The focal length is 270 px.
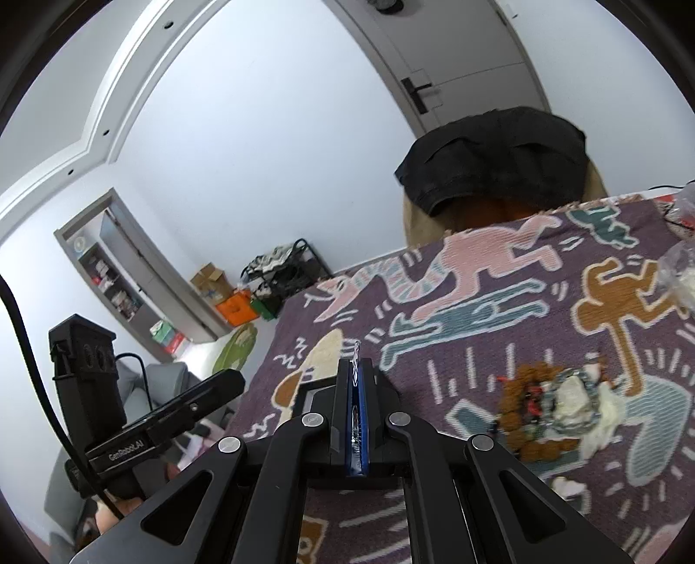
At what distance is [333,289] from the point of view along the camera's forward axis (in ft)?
1.709

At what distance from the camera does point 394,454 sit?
6.8cm

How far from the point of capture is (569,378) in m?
0.166

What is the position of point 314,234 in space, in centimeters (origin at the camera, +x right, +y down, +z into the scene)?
(-27.6, -46.8, 190.9)

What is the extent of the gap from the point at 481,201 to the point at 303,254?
1559 millimetres

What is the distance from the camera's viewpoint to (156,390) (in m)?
1.327

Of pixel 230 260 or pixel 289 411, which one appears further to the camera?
pixel 230 260

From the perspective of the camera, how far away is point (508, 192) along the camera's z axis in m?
0.477

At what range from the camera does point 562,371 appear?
176mm

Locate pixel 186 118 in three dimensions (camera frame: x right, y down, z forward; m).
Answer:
(-1.221, -1.332, 1.352)

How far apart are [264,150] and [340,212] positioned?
0.686 m

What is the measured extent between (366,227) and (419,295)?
1475 mm

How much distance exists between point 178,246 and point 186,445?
193.5cm

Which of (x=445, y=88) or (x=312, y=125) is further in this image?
(x=312, y=125)

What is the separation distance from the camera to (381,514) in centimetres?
18.9

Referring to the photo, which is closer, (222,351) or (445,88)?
(445,88)

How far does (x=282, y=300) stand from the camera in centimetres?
220.3
